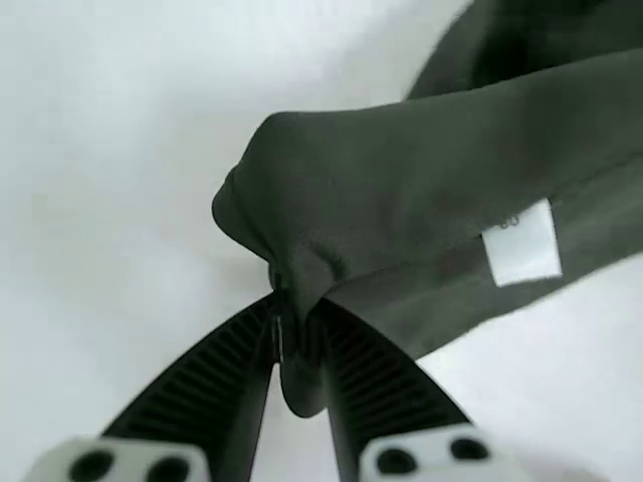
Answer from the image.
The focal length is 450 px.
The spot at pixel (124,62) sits 25.7 centimetres from the camera.
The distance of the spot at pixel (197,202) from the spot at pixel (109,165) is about 6.0 centimetres.
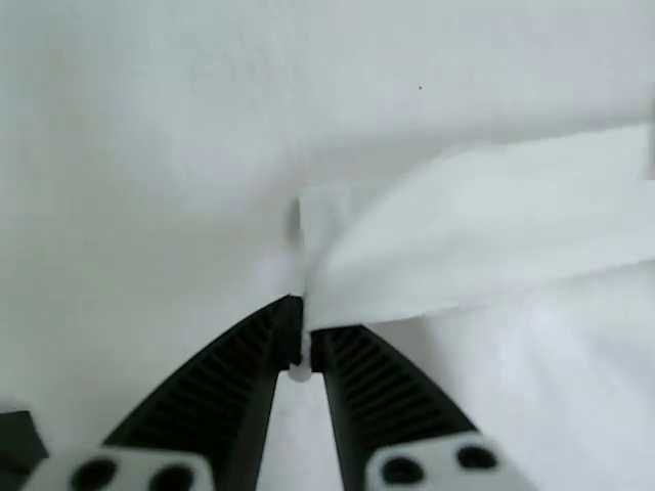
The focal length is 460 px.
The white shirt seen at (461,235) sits 15.6 centimetres from the camera.
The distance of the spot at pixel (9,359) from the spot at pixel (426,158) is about 19.7 centimetres.
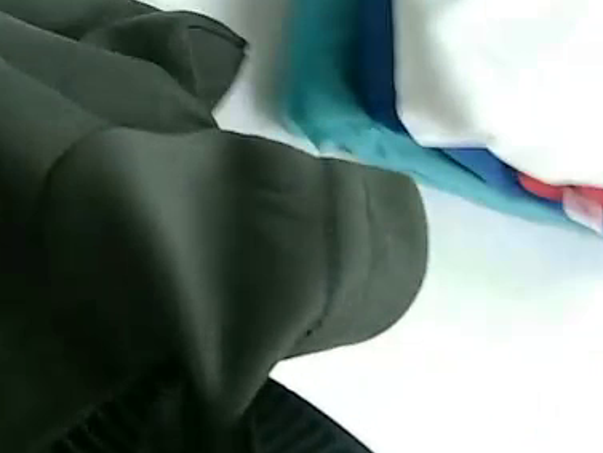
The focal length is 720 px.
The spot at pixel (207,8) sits 25.3 centimetres from the camera.
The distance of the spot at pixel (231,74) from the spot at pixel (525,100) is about 10.7 centimetres.
